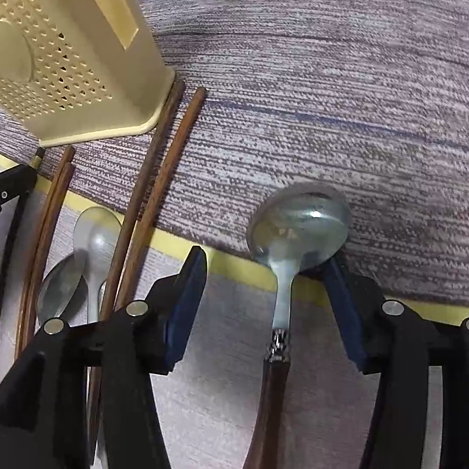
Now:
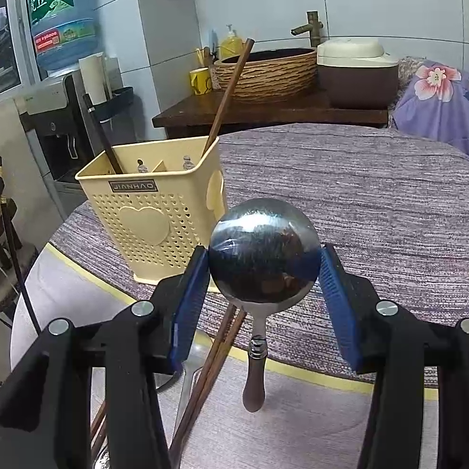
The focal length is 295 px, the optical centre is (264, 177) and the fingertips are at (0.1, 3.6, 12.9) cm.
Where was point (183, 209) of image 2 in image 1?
out of view
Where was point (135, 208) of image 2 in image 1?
out of view
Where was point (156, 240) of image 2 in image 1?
[23, 73]
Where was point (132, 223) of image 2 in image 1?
out of view
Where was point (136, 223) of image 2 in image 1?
out of view
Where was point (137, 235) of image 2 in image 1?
[4, 76]
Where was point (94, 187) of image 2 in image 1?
out of view
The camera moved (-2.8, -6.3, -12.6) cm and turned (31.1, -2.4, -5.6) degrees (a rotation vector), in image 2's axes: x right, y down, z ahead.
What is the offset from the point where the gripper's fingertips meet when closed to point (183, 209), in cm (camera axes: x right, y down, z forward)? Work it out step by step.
Same point in image 1: out of view, so can't triangulate
Depth: about 24.4 cm
Right of the camera: about -6.9 cm
Down from the camera: about 2.7 cm
Offset = (right, down, depth) - fingertips = (-6.9, 2.7, 24.4) - (0.1, 3.6, 12.9) = (-7.0, -0.9, 11.5) cm
Between the fingers? no
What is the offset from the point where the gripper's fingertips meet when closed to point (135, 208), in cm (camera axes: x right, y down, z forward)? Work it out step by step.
Same point in image 1: out of view, so can't triangulate
Depth: about 25.4 cm
Right of the camera: about -12.0 cm
Down from the camera: about 2.9 cm
Offset = (right, down, depth) - fingertips = (-12.0, 2.9, 25.4) - (0.1, 3.6, 12.9) = (-12.1, -0.7, 12.5) cm
Between the fingers? no
